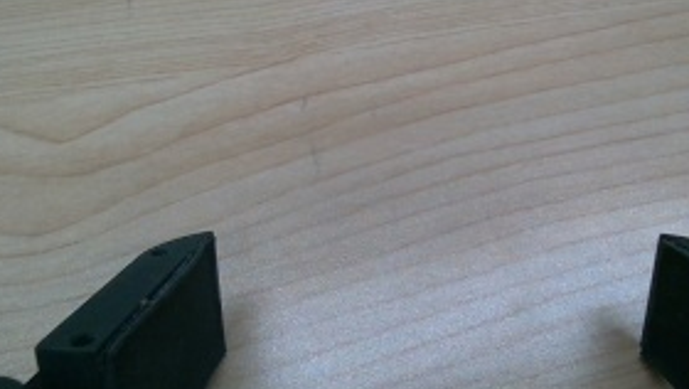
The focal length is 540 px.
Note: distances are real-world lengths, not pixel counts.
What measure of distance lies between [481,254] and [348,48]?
0.220ft

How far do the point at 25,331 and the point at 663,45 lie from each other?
0.17 m

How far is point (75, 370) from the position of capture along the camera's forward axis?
6.2 centimetres

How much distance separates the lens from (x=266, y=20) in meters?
0.15

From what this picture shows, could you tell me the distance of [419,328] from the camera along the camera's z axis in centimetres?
10.4

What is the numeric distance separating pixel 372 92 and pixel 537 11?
5.4 centimetres

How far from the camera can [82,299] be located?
0.367 feet

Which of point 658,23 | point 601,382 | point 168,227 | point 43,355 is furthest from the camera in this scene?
point 658,23

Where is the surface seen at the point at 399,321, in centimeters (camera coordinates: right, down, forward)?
(1.1, 2.5, 10.5)

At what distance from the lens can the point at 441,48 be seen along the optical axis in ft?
0.47

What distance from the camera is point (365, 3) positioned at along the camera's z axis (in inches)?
6.02

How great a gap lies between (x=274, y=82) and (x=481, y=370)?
0.09 metres

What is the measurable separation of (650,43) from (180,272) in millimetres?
132

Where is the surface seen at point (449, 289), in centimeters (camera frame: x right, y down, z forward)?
(2.2, 2.0, 10.8)

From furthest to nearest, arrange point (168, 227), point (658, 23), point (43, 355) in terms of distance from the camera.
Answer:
point (658, 23) → point (168, 227) → point (43, 355)

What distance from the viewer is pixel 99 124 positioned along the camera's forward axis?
13.6 centimetres

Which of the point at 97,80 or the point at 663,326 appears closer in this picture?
the point at 663,326

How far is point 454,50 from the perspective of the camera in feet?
0.47

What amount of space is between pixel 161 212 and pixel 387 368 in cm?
6.0

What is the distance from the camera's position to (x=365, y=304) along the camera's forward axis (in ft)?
0.35

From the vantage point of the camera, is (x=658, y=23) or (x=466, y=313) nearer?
(x=466, y=313)

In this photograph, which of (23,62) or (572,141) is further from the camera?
(23,62)

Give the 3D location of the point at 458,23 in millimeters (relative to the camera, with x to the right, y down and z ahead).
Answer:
(31, -46, 147)
